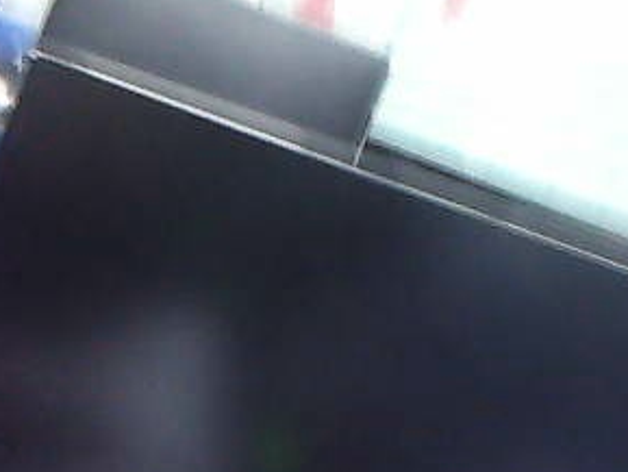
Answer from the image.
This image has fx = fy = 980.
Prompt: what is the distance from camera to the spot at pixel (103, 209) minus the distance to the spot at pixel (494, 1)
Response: -215.1 centimetres

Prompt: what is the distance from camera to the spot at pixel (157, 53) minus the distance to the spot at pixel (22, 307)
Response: 72.1 centimetres

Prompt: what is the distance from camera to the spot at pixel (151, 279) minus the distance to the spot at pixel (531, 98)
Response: -193.3 centimetres

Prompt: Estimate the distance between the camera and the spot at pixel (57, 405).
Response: 47.7 centimetres

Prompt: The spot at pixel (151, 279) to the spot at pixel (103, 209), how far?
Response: 4.1 centimetres

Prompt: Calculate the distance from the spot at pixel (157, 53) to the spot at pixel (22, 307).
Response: 76.3 centimetres

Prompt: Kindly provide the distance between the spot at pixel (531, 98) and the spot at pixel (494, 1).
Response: 36.1 centimetres

